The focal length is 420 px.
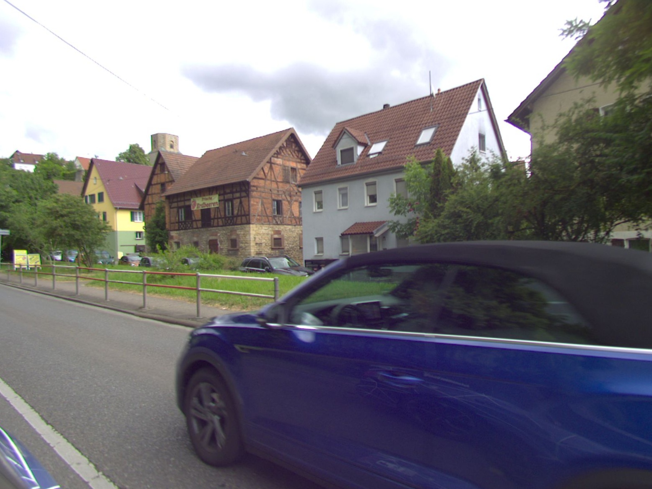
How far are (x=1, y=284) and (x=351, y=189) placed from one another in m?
17.9

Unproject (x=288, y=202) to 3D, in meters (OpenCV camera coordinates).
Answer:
(-3.14, -3.45, 35.70)

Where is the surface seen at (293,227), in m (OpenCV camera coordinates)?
(-2.73, -1.45, 36.09)

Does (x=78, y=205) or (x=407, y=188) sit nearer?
(x=407, y=188)

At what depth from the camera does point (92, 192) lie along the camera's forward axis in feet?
203

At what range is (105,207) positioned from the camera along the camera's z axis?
59.6 meters

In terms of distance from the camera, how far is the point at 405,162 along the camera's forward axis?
71.3 ft

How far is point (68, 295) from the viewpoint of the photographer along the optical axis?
14.6 metres

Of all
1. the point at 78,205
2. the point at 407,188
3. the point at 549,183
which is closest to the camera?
the point at 549,183

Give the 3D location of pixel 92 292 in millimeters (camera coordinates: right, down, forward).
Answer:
(-8421, 1669, 15644)

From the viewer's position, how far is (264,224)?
110 ft

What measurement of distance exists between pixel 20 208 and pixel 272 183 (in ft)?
60.8

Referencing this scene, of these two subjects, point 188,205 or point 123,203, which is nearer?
point 188,205

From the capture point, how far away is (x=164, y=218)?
4048 centimetres

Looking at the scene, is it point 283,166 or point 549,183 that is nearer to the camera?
point 549,183

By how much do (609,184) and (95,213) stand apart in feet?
81.9

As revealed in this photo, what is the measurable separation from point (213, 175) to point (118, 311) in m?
27.5

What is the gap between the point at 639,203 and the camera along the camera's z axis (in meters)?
6.73

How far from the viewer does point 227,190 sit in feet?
112

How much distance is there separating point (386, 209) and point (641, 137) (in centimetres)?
1682

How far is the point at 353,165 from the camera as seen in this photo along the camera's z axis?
24.8 meters

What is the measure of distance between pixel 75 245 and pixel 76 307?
517 inches

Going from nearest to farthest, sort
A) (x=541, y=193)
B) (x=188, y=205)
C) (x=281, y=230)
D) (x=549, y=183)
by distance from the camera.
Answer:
(x=549, y=183), (x=541, y=193), (x=281, y=230), (x=188, y=205)
